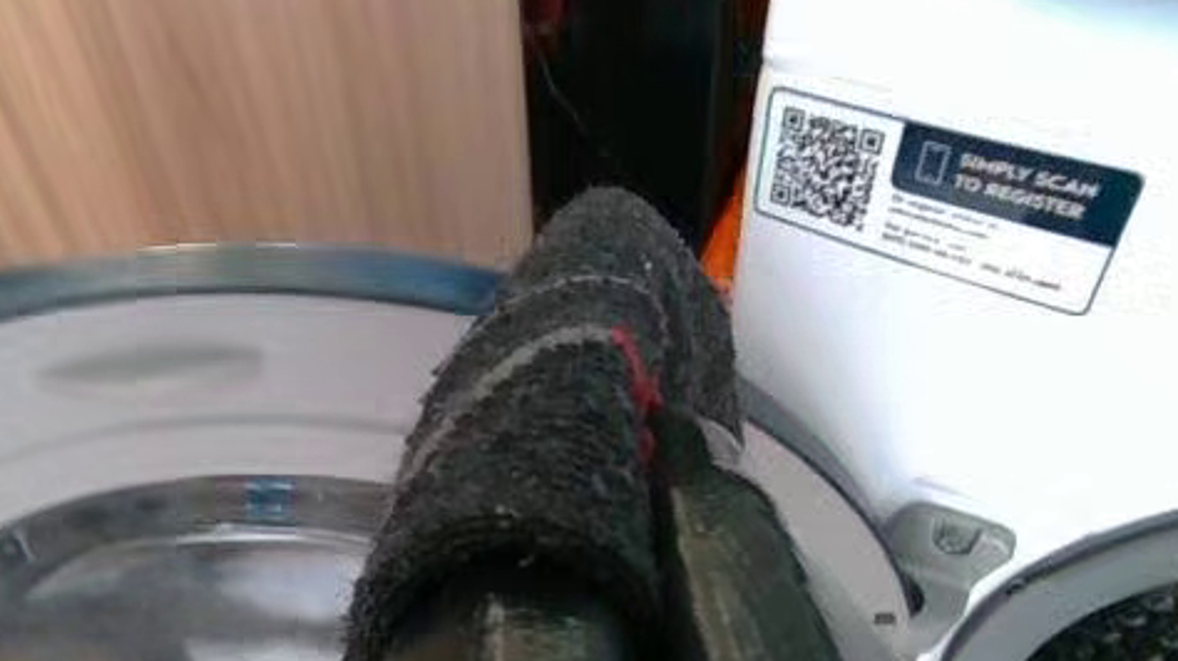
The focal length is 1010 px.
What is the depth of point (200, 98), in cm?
62.0
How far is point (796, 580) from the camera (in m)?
0.062
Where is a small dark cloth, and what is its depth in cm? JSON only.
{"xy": [562, 495], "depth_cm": 6.1}
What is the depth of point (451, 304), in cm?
25.4
